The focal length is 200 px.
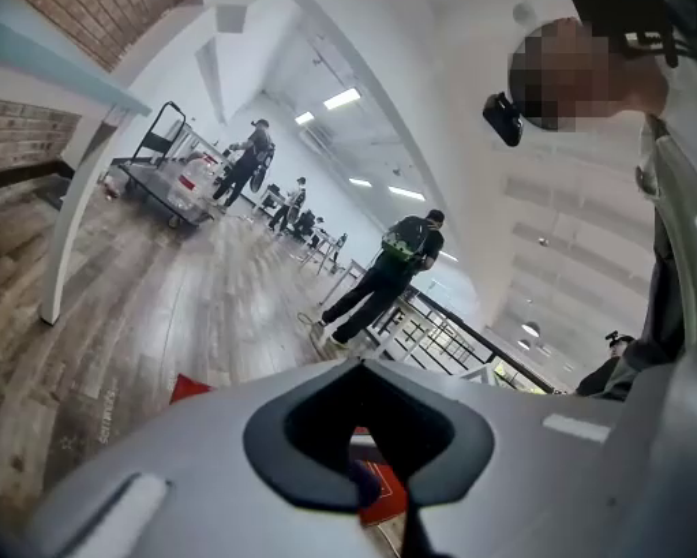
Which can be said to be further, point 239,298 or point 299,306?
point 299,306

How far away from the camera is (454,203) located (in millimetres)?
2565

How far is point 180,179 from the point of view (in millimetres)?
1357

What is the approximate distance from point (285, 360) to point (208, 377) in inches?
22.31

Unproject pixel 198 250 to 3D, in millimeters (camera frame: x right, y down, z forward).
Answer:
(-1311, -228, 1573)

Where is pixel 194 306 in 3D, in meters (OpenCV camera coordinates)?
(-0.897, 0.172, 1.054)

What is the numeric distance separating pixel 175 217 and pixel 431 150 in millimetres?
2674

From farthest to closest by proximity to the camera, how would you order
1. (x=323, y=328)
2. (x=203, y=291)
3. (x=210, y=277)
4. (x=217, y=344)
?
(x=323, y=328)
(x=210, y=277)
(x=203, y=291)
(x=217, y=344)

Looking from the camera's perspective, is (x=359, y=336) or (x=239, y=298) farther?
(x=359, y=336)

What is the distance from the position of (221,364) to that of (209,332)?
21.7cm

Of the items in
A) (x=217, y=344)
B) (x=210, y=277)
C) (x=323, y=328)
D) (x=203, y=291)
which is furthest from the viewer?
(x=323, y=328)

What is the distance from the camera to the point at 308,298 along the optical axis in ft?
9.021

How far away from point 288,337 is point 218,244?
1291 millimetres

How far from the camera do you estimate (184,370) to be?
70.6 centimetres

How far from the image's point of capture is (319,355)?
5.448ft

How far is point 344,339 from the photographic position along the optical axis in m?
2.084

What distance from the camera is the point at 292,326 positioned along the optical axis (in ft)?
5.773

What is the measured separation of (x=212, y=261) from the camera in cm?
162.0

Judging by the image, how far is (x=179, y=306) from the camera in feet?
3.144

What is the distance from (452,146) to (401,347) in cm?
280.9

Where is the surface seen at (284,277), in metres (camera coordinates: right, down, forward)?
(-0.868, -0.013, 2.735)

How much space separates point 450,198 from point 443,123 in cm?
99.4
